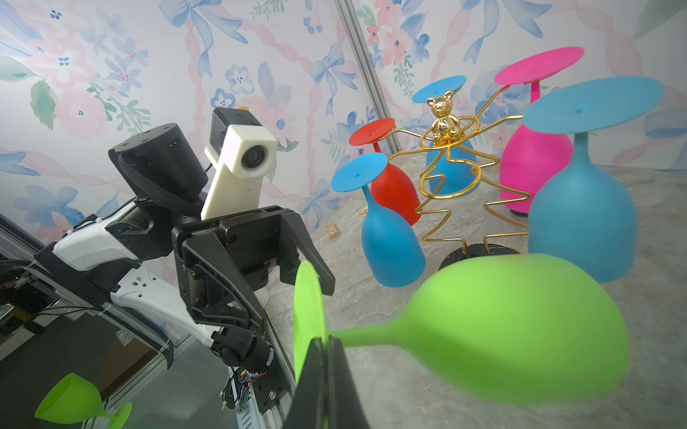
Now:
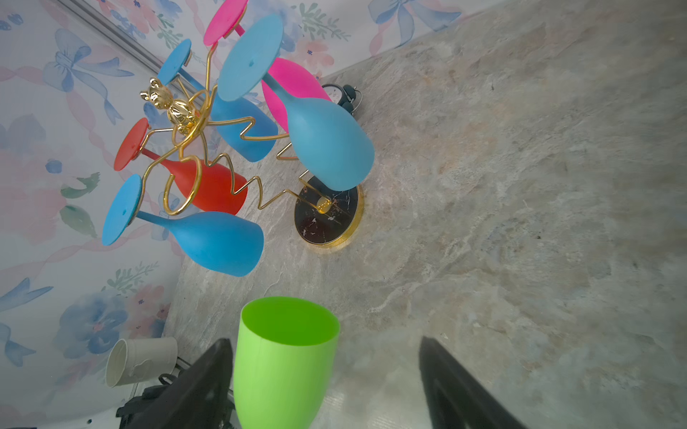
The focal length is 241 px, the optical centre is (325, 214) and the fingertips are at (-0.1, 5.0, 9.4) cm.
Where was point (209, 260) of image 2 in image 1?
[376, 254]
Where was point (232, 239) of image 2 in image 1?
[406, 252]
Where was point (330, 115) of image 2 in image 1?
[615, 196]
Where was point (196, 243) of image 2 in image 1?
[380, 233]
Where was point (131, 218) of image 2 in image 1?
[362, 185]
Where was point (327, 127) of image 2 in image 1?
[603, 206]
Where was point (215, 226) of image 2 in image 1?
[401, 231]
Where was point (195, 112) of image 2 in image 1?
[459, 130]
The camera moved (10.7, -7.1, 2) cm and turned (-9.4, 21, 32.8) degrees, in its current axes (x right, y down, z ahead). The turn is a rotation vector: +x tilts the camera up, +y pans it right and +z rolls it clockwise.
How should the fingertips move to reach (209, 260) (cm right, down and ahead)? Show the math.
Match in image 1: (376, 254)
Lens distortion: small
Without the rotation = (376, 254) rotated by (9.4, -21, -32.8) degrees = (293, 207)
Shift in x = 293 − 209 = 84 px
Pixels from centre = 293 − 325 = -32 px
Depth = (focal length × move right − pixels from centre × move ahead) ÷ shift = (241 × 10.7 − (-32) × 2) ÷ 84 = (2578.7 − (-64)) ÷ 84 = 2642.7 ÷ 84 = 31.5 cm
Right of the camera ≈ -15.0 cm
Down from the camera ≈ 5.7 cm
Offset = (right, down, depth) − fingertips = (-15.0, 5.7, 31.5) − (-0.1, 5.0, 9.4) = (-14.9, 0.7, 22.1) cm
Between the fingers? no
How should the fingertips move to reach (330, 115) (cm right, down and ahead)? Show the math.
Match in image 1: (615, 196)
Lens distortion: small
Without the rotation = (615, 196) rotated by (9.4, -21, -32.8) degrees = (424, 64)
Shift in x = 424 − 330 = 94 px
Pixels from centre = 424 − 325 = 99 px
Depth = (focal length × move right − pixels from centre × move ahead) ÷ shift = (241 × 10.7 − 99 × 2) ÷ 94 = (2578.7 − 198) ÷ 94 = 2380.7 ÷ 94 = 25.3 cm
Right of the camera ≈ 0.5 cm
Down from the camera ≈ -9.8 cm
Offset = (right, down, depth) − fingertips = (0.5, -9.8, 25.3) − (-0.1, 5.0, 9.4) = (0.6, -14.8, 15.9) cm
Between the fingers? no
